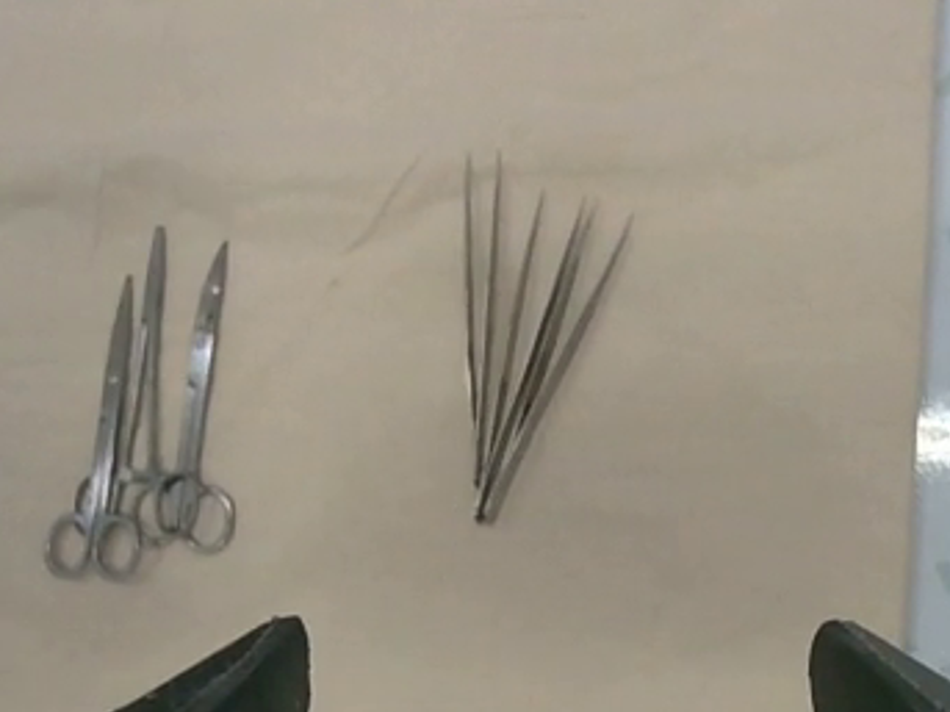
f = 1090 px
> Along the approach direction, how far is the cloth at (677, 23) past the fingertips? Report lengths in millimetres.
335 millimetres.
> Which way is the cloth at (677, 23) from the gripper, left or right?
Right.
